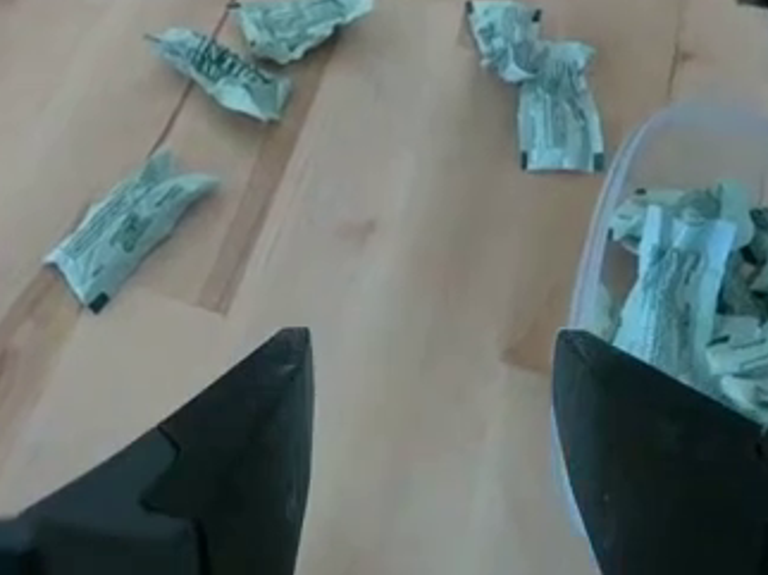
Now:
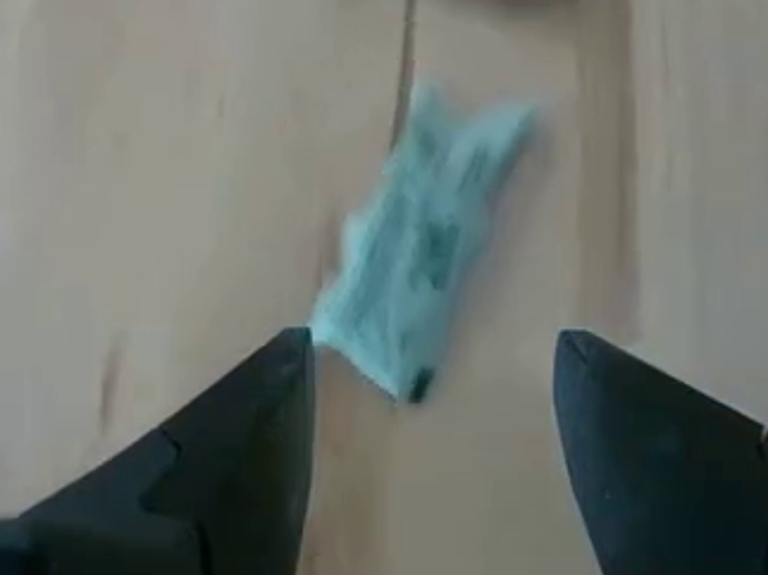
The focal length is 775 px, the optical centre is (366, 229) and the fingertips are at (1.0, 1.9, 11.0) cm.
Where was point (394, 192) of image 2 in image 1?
[120, 193]
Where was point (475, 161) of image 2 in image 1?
[171, 192]
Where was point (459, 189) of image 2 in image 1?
[157, 204]
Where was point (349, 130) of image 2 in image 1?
[115, 160]
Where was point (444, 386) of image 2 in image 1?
[114, 308]
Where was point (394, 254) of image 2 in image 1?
[107, 225]
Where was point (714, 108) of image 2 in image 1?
[315, 210]
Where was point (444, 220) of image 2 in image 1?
[143, 216]
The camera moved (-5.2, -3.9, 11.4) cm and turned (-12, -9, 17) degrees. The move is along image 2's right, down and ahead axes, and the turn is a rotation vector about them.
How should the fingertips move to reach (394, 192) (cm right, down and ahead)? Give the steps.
In image 1: (120, 193)
Lens distortion: small
Without the rotation = (120, 193) rotated by (12, 9, -17) degrees = (220, 89)
Parallax in x = 220 - 394 = -174 px
Pixels from centre = 220 - 366 = -146 px
Depth = (focal length * move right - pixels from centre * move ahead) / parallax = (775 * (-5.2) - (-146) * 11.4) / (-174) = (-4030 - (-1664.4)) / (-174) = -2365.6 / (-174) = 13.6 cm
Right of the camera = (x - centre x) * depth / focal length = (394 - 366) * 13.6 / 775 = 0.5 cm
Down from the camera = (y - centre y) * depth / focal length = (192 - 229) * 13.6 / 775 = -0.6 cm
Offset = (right, down, depth) - fingertips = (0.5, -0.6, 13.6) - (1.0, 1.9, 11.0) = (-0.5, -2.5, 2.6) cm
If I closed now, would that point be between the fingertips? no
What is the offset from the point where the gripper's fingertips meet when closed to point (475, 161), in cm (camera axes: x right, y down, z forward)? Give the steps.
In image 1: (171, 192)
Lens distortion: small
Without the rotation = (171, 192) rotated by (12, 9, -17) degrees = (266, 72)
Parallax in x = 266 - 475 = -209 px
Pixels from centre = 266 - 366 = -100 px
Depth = (focal length * move right - pixels from centre * move ahead) / parallax = (775 * (-5.2) - (-100) * 11.4) / (-209) = (-4030 - (-1140)) / (-209) = -2890 / (-209) = 13.8 cm
Right of the camera = (x - centre x) * depth / focal length = (475 - 366) * 13.8 / 775 = 1.9 cm
Down from the camera = (y - centre y) * depth / focal length = (161 - 229) * 13.8 / 775 = -1.2 cm
Offset = (right, down, depth) - fingertips = (1.9, -1.2, 13.8) - (1.0, 1.9, 11.0) = (0.9, -3.1, 2.8) cm
If I closed now, would that point be between the fingertips? no
